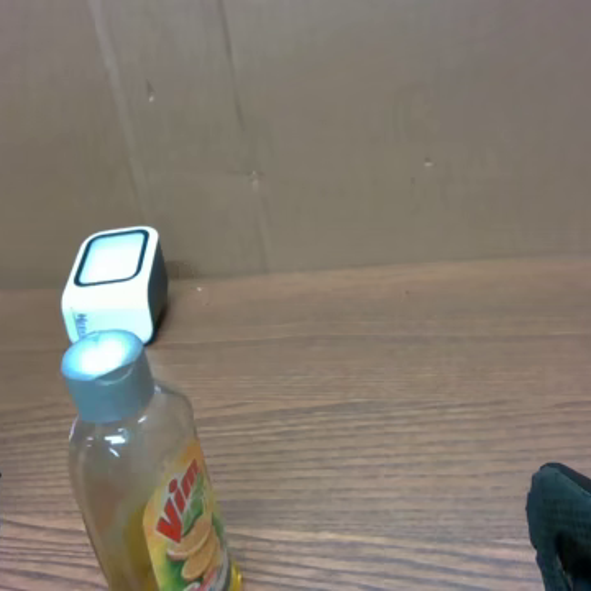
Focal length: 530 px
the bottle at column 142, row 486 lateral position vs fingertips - Left: 5 centimeters.
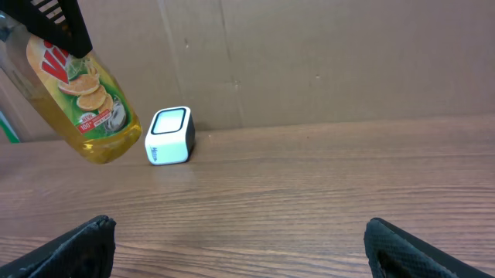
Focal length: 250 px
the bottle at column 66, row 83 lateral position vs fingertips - Left: 13 centimeters.
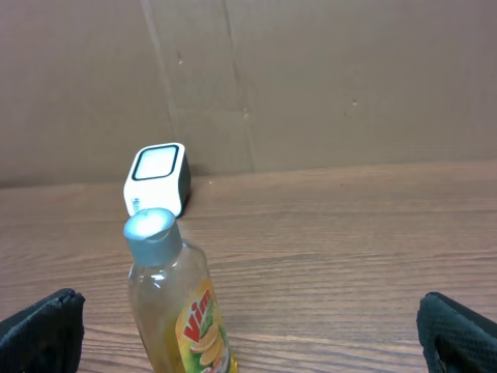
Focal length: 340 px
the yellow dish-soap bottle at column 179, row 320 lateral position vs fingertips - Left: 5 centimeters.
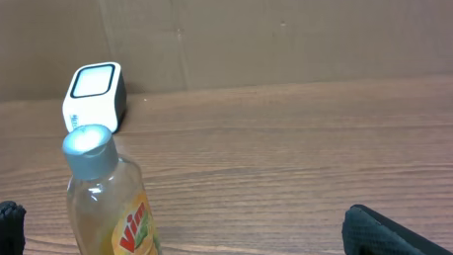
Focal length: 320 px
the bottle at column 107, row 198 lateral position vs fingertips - Left: 5 centimeters.
